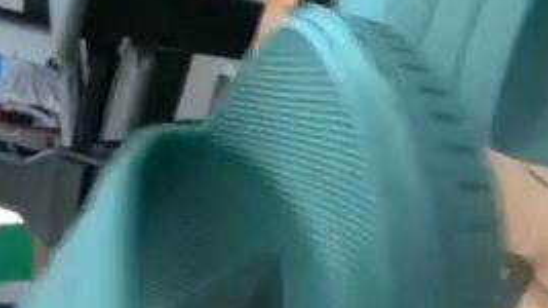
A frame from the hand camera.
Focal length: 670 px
How much distance separates the camera from the surface at 15,278, in centimeters? Roughly is fine. Format: JSON
=> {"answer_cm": 587}
Estimate depth: the surface at 290,74. (Unit: centimeters) Roughly is fine. Format: JSON
=> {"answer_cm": 13}
Between the surface at 274,298 and the surface at 15,278, how far is it, in centimeters? Roughly is fine. Format: JSON
=> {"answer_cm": 622}
